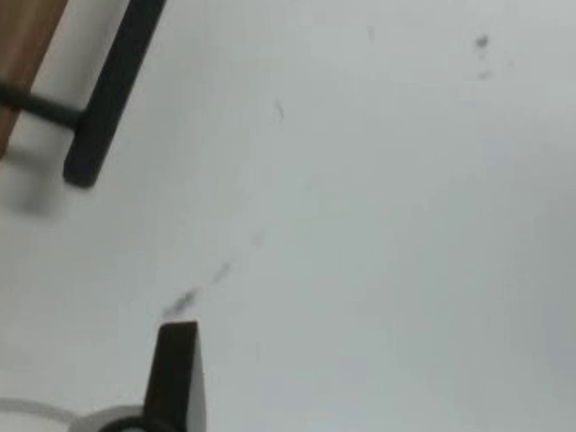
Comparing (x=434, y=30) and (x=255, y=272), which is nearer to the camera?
(x=255, y=272)

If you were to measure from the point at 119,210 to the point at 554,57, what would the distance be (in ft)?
0.837

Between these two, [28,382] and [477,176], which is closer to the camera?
[28,382]

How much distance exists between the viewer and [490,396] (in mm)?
502

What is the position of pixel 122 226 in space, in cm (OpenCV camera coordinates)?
(-8.1, 0.5, 50.8)

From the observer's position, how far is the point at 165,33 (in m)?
0.552

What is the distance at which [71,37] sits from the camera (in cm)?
54.3

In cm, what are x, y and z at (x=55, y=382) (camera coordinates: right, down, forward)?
(-10.7, 7.7, 47.5)

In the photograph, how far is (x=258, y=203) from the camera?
523 mm

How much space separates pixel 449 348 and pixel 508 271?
2.08 inches

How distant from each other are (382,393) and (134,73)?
0.620 ft

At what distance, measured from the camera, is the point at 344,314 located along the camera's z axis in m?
0.507

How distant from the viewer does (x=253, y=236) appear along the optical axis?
51.6 cm

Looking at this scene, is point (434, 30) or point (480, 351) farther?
point (434, 30)

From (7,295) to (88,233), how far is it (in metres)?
0.048

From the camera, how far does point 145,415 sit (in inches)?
5.46

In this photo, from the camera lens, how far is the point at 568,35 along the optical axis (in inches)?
23.16

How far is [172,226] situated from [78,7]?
0.134 meters

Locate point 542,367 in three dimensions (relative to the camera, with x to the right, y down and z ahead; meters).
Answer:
(0.123, 0.074, 0.511)

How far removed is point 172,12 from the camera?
557 mm

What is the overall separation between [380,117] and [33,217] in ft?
0.614
